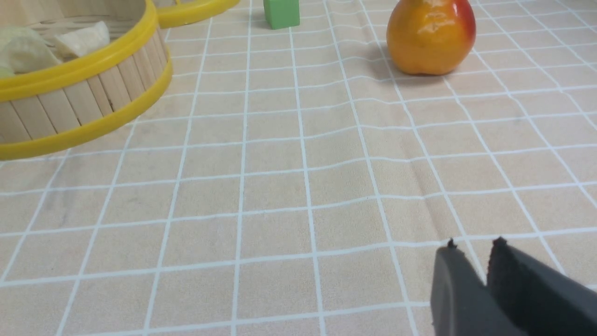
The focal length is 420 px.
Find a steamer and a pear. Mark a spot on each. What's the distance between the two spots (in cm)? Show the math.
Steamer: at (70, 107), depth ≈ 33.5 cm
Pear: at (429, 34), depth ≈ 37.3 cm
Difference in the image plane ≈ 30.2 cm
Depth difference = 37.3 - 33.5 = 3.8 cm
Straight-line distance = sqrt(difference in the image plane^2 + depth difference^2) = sqrt(30.2^2 + 3.8^2) = 30.4 cm
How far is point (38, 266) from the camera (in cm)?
26.7
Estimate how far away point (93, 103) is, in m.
0.346
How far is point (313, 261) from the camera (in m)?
0.259
